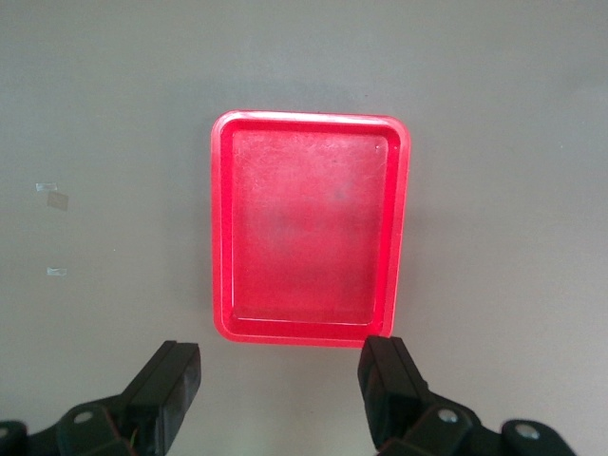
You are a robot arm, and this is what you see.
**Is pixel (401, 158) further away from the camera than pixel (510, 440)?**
Yes.

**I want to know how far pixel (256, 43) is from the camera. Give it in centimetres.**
48.9

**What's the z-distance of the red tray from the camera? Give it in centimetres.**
51.4

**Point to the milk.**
Milk not found.

